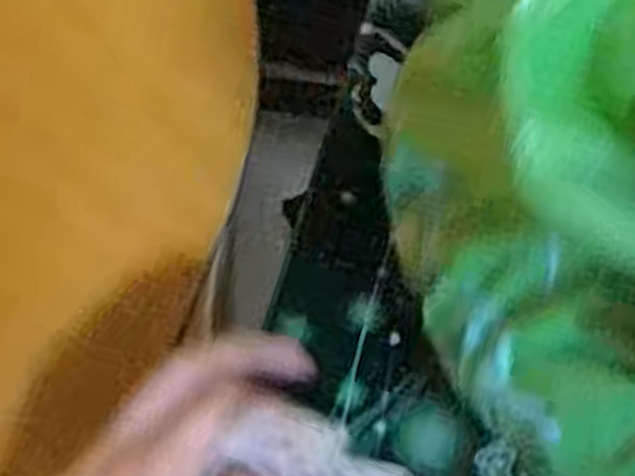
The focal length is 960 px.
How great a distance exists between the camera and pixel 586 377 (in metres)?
0.27

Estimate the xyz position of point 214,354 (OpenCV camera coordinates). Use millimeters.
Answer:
(-35, 41, 354)

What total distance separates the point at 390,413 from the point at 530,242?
212 mm

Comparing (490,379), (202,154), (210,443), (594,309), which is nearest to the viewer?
(594,309)

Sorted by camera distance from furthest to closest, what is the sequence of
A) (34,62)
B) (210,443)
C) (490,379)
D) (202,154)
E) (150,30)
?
(202,154) → (150,30) → (34,62) → (210,443) → (490,379)

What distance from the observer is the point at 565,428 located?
0.28 meters

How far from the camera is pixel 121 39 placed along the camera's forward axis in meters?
0.39

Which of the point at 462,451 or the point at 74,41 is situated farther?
the point at 462,451

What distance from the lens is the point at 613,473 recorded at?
0.894 ft

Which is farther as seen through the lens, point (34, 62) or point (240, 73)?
point (240, 73)

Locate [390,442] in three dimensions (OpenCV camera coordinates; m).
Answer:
(0.036, 0.099, 0.467)

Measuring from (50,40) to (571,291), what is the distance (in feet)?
0.69

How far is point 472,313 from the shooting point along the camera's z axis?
295mm

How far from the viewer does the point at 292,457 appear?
325mm

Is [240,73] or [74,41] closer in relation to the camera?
[74,41]

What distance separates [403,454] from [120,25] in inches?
9.23

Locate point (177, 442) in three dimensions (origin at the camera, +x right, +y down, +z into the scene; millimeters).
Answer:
(-43, 65, 320)

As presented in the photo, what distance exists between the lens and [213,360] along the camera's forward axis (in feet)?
1.15

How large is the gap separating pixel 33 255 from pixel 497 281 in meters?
0.19

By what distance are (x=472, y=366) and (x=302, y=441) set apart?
66mm

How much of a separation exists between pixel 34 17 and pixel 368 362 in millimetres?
214

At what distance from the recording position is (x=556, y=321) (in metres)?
0.27

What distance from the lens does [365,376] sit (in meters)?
0.47
